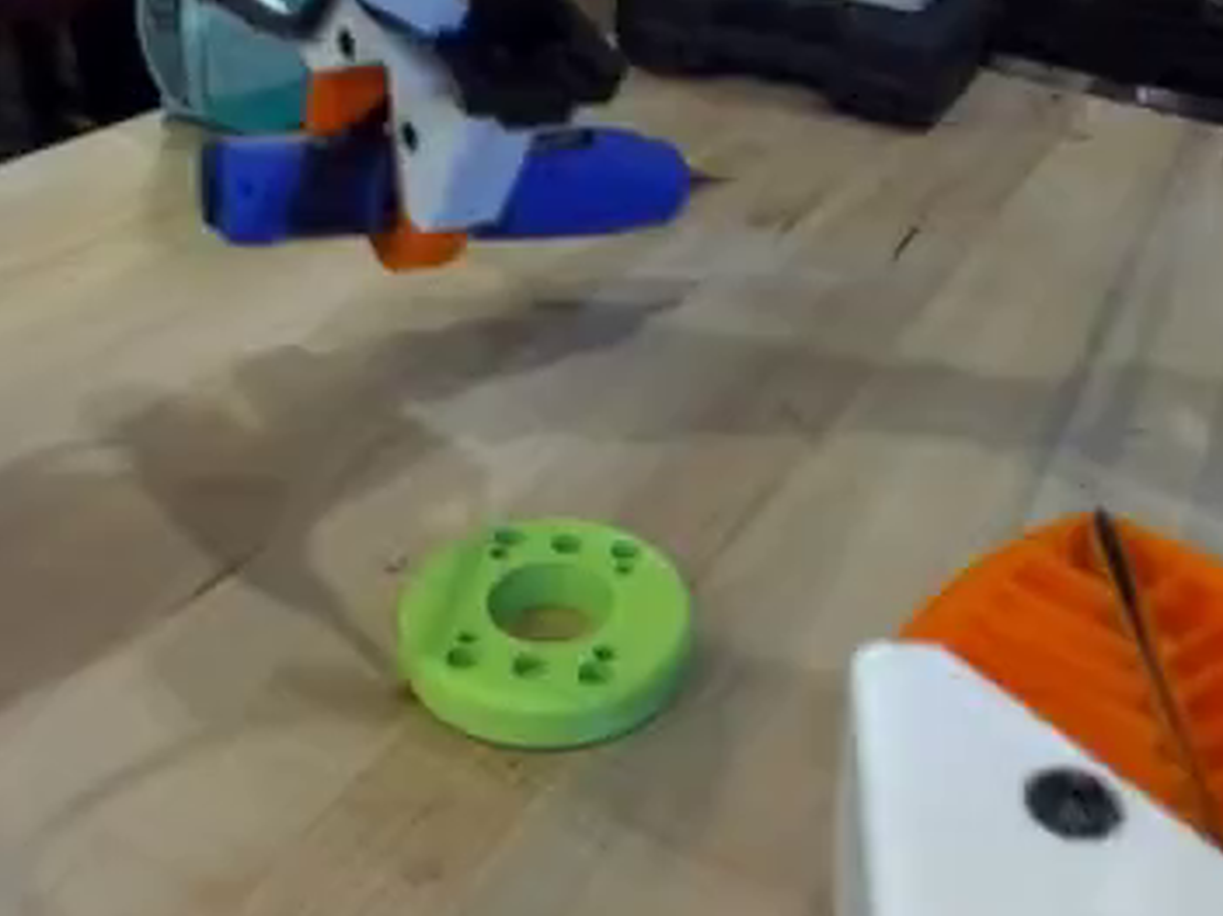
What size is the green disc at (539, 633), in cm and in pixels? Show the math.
Real size ≈ 8.4 cm
Opposite edges: (402, 633), (688, 633)
Apparent size = 688 - 402 = 286 px
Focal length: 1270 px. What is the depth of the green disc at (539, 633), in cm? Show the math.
Distance = focal length · real size / apparent size = 1270 · 8.4 / 286 = 37.3 cm
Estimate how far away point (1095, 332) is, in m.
0.624
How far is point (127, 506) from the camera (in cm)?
43.3
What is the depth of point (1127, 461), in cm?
52.9
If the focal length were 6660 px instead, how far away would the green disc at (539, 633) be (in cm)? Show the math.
Distance = focal length · real size / apparent size = 6660 · 8.4 / 286 = 195.6 cm
